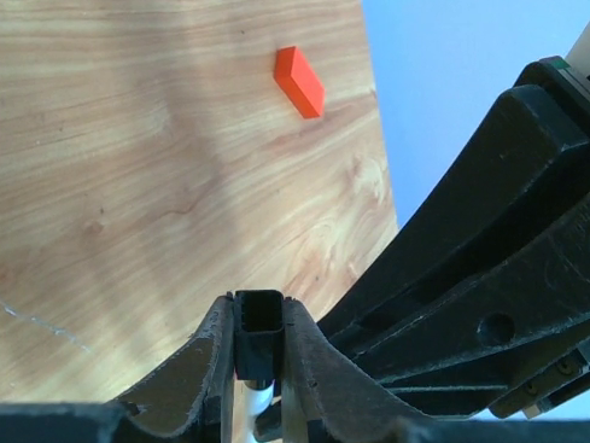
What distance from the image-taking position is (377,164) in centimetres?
54.3

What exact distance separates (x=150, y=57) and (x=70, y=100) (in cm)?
5.5

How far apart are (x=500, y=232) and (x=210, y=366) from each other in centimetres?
8.5

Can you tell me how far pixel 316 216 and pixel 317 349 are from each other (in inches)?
11.71

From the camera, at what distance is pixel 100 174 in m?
0.209

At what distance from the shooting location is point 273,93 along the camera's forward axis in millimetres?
349

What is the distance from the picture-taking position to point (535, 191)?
12.8 centimetres

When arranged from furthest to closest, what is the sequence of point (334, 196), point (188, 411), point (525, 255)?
point (334, 196) → point (525, 255) → point (188, 411)

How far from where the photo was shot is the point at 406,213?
0.622 metres

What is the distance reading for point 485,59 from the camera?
0.554 meters

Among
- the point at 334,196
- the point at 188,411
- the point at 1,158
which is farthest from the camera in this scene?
the point at 334,196

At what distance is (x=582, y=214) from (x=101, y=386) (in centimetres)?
17.7

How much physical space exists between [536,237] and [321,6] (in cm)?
36.2

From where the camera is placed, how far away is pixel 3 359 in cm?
16.5

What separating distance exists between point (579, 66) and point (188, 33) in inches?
7.57

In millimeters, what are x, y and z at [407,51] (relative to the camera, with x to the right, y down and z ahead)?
(120, -182, 577)

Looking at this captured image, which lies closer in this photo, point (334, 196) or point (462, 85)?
point (334, 196)

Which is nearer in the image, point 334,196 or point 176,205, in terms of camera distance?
point 176,205

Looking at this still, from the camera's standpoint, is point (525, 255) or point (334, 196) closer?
point (525, 255)

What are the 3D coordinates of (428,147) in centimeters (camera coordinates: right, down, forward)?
(14.8, -8.1, 59.4)

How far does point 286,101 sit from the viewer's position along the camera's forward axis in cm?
36.6

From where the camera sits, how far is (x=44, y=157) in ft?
0.610

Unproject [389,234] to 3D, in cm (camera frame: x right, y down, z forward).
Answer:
(10.0, 1.5, 56.8)
